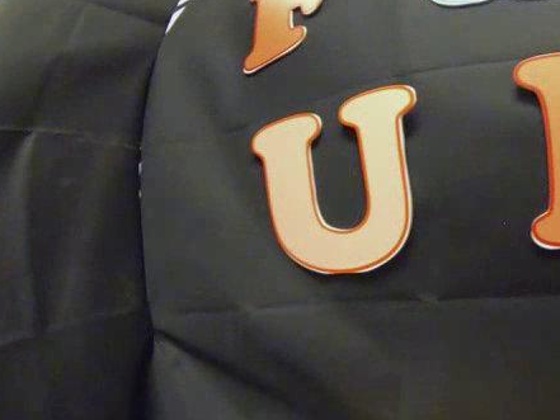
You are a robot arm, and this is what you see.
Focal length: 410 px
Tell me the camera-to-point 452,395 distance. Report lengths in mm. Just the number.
602
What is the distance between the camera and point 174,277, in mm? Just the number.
880
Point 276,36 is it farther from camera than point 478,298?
Yep.
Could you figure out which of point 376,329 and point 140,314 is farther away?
point 140,314
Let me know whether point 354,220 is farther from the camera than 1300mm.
Nope.
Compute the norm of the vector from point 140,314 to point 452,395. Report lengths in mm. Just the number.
694
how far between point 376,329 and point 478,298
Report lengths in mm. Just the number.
199
